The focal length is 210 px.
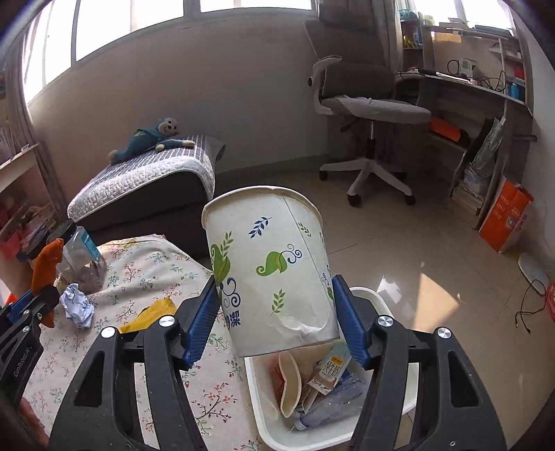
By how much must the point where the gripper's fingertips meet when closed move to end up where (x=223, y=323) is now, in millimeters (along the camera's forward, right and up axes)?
(171, -85, -112)

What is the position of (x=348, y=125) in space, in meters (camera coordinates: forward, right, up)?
(0.940, 0.349, 0.506)

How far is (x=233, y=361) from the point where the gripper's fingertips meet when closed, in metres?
0.20

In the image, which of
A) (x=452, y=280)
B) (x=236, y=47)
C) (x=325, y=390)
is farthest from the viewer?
(x=236, y=47)

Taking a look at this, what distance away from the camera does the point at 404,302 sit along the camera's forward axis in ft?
1.78

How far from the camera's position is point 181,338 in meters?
0.07

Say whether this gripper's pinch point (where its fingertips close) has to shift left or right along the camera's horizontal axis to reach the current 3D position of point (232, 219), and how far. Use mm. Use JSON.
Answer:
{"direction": "left", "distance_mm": 23}

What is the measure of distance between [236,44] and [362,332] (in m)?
1.28

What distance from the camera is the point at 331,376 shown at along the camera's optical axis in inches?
13.01

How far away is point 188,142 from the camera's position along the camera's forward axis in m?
0.68

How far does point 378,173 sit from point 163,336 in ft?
3.83

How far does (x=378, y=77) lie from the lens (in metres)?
0.87

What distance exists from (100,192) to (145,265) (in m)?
0.37

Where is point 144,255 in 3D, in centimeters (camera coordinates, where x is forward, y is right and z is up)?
(41.6, -30.1, -6.5)

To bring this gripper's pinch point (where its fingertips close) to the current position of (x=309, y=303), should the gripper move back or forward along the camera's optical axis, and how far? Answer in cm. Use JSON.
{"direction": "back", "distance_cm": 4.1}

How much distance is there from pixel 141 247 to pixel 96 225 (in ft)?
1.08

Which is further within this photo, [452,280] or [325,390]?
[452,280]

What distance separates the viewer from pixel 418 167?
1.17m

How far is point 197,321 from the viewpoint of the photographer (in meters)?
0.08

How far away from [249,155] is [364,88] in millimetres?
775

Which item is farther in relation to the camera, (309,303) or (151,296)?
(151,296)

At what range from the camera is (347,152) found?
127.7 cm

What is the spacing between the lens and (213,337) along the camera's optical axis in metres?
0.27

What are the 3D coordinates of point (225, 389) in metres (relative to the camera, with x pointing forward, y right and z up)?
(0.208, -0.066, -0.205)

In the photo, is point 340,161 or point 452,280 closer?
point 452,280

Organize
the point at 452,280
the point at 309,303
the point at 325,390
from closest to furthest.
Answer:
the point at 309,303
the point at 325,390
the point at 452,280

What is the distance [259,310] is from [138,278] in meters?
0.39
